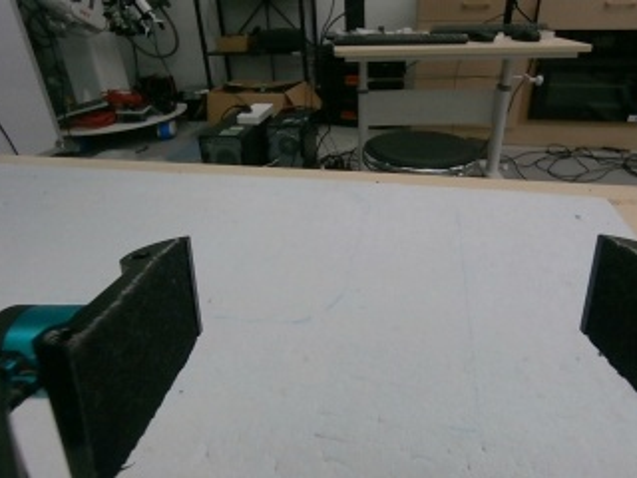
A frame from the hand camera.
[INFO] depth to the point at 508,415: 17.8cm
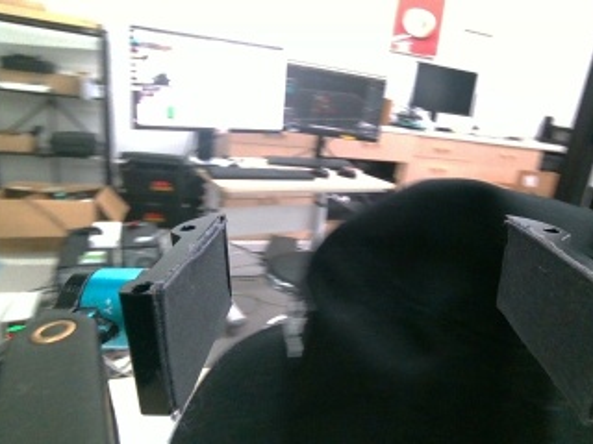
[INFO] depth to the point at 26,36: 264.2cm
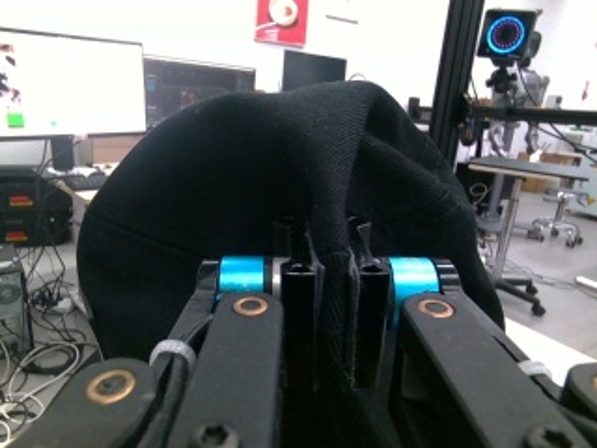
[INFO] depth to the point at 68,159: 158.7cm
